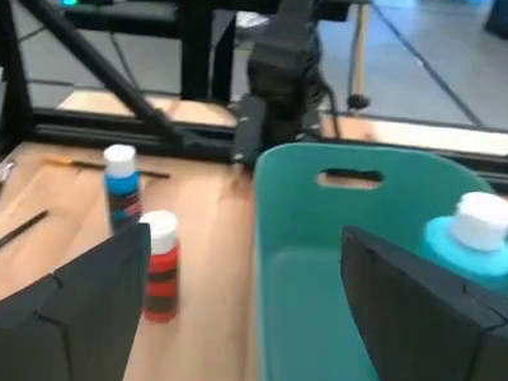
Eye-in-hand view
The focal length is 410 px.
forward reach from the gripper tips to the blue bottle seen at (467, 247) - 10.8 cm
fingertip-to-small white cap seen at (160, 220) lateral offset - 4.9 cm to the left
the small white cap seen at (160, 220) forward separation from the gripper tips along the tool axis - 18.0 cm
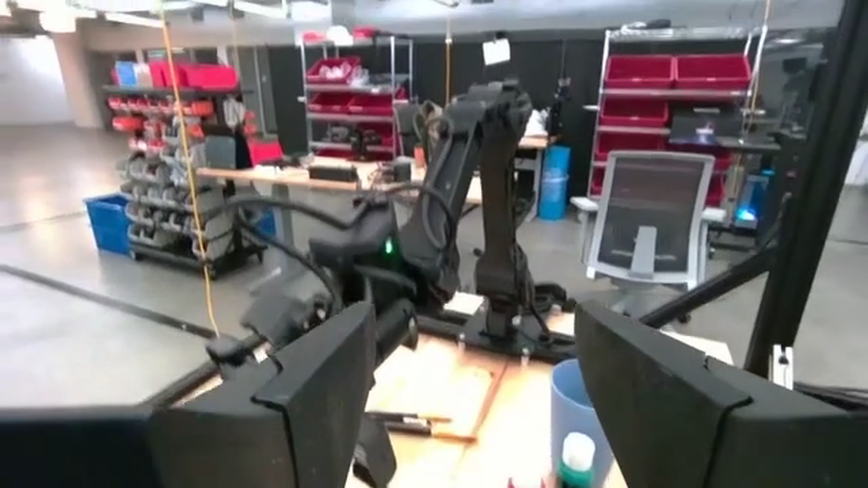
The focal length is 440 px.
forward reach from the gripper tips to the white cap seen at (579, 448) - 22.0 cm
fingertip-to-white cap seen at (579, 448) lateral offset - 12.0 cm to the right
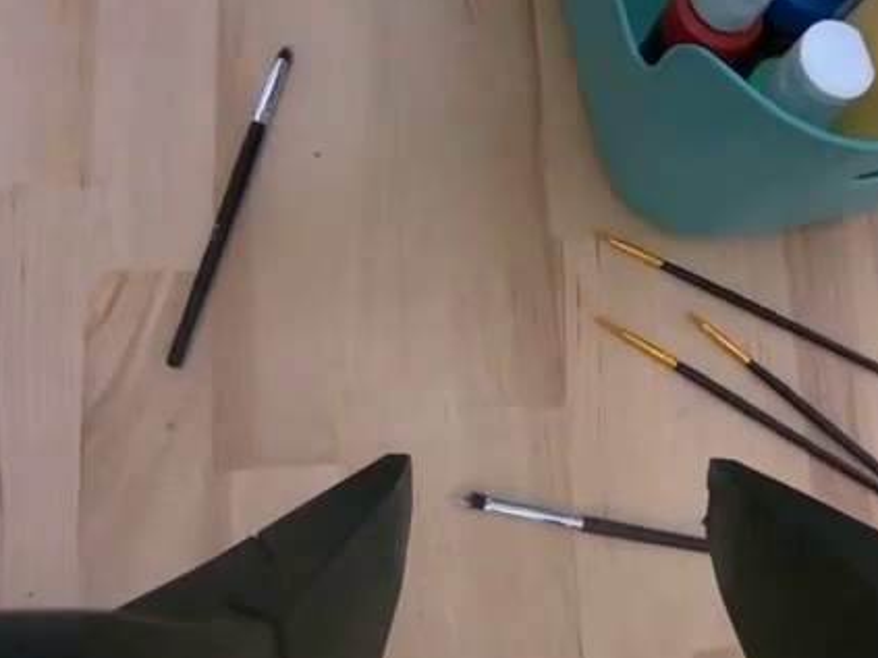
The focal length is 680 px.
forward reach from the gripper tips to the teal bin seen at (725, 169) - 13.9 cm
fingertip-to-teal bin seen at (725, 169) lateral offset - 6.4 cm to the right
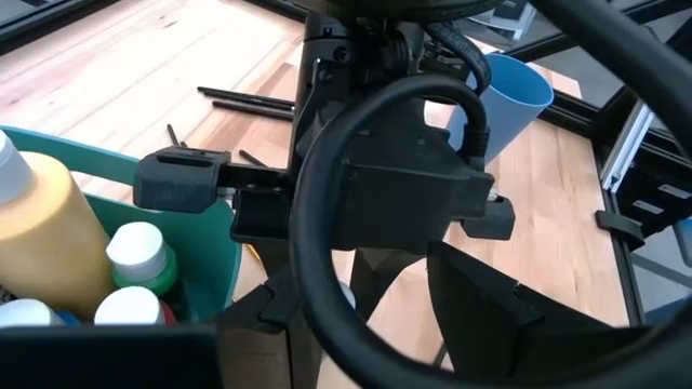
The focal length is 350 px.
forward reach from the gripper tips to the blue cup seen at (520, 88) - 30.2 cm
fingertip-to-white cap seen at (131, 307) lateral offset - 11.4 cm to the left
